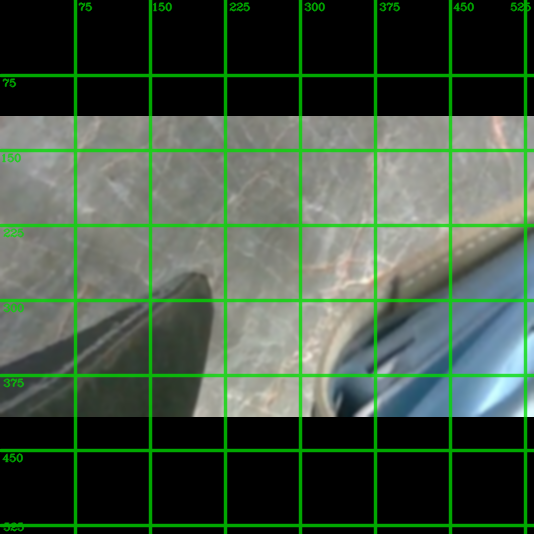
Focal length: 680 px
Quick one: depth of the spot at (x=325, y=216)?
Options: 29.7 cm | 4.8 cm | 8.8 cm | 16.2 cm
29.7 cm
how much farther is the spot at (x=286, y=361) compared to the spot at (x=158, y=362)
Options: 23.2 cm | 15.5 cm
15.5 cm
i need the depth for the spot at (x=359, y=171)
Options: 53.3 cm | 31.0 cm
31.0 cm
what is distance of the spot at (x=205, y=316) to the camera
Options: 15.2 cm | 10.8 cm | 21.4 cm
15.2 cm
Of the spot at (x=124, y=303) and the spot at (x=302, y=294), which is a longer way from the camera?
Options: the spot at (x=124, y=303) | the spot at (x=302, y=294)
the spot at (x=302, y=294)
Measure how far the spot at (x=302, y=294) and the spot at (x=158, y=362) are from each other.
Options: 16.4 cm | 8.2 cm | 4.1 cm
16.4 cm
